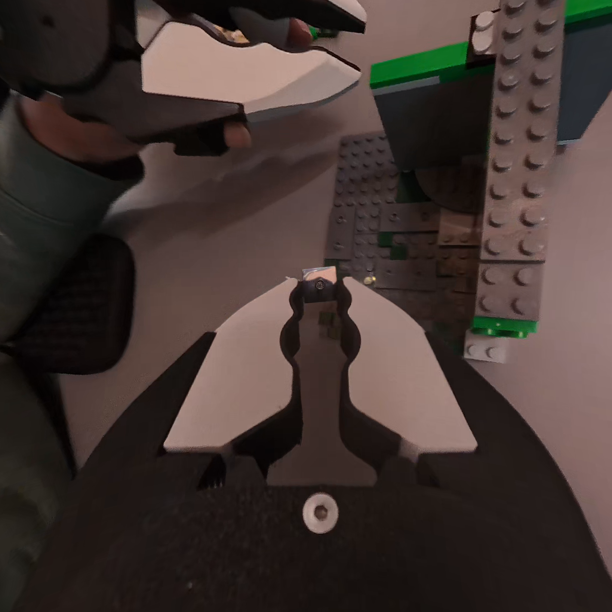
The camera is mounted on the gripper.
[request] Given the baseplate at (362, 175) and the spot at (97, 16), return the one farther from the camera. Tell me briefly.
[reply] The baseplate at (362, 175).
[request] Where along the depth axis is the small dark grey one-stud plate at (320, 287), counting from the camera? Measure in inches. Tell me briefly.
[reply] Approximately 5.5 inches.
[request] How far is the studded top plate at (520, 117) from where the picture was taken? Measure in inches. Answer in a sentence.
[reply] The depth is 3.2 inches.
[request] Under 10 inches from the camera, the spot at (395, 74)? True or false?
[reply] true
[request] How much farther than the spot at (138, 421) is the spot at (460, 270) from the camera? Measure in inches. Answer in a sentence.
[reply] My estimate is 3.2 inches.
